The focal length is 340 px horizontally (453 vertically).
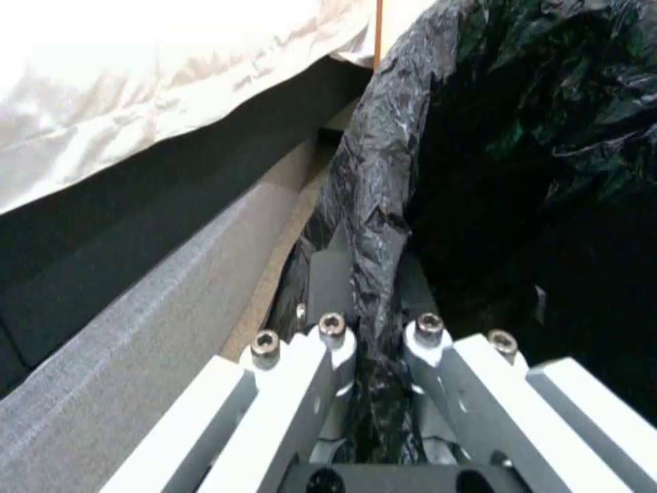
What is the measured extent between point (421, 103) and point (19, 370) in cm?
38.9

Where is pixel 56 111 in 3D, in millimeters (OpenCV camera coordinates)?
(-197, -72, 239)

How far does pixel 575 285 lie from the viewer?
208 millimetres

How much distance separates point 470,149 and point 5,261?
35.8 centimetres

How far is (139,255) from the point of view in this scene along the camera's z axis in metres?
0.40

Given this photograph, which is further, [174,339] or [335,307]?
[174,339]

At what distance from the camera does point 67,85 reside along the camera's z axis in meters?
0.24

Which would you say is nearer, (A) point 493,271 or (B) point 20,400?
(A) point 493,271

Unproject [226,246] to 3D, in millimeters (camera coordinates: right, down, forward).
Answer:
(-166, 2, 541)

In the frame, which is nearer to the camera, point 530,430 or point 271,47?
point 530,430

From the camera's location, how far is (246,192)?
0.59 metres

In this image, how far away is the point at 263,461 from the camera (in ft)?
0.20

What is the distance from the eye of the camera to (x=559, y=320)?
8.50 inches

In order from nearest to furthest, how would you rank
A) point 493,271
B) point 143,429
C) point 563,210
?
point 563,210 < point 493,271 < point 143,429

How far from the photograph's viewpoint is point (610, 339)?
0.673 feet

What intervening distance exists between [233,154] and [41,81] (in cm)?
29.4

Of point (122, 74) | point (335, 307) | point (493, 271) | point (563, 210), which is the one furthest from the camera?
point (122, 74)

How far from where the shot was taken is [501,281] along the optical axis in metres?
0.23

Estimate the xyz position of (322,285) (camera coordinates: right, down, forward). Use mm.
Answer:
(-2, 10, 108)

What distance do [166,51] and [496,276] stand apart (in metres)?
0.32

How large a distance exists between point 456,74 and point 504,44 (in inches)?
1.42

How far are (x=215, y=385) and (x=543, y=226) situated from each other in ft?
0.68

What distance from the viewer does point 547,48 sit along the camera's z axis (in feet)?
0.52
